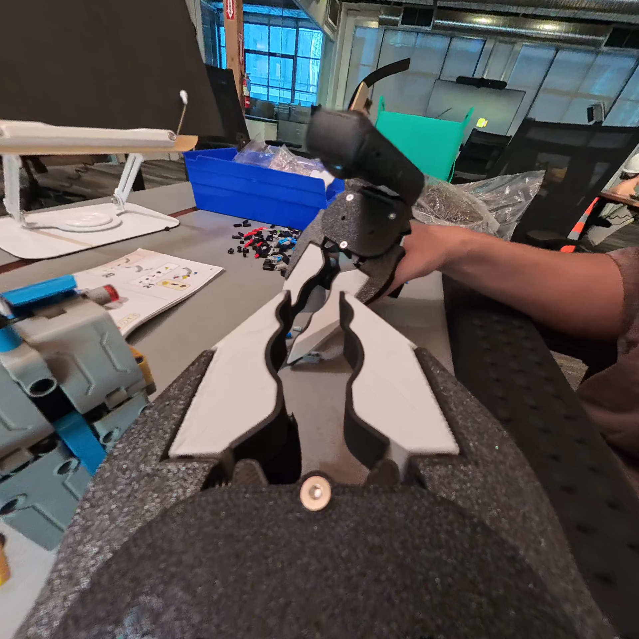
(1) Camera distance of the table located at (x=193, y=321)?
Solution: 0.278 m.
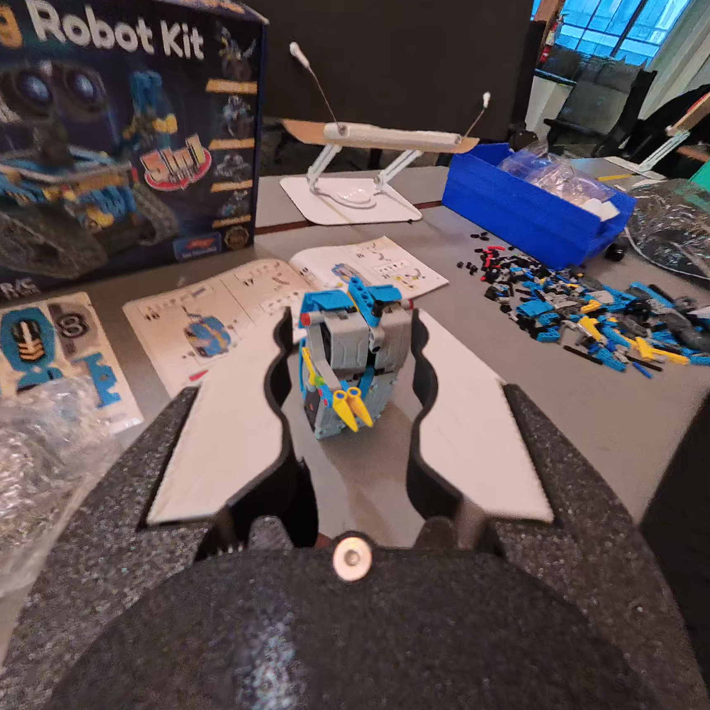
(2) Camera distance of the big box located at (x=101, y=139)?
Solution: 0.254 m.
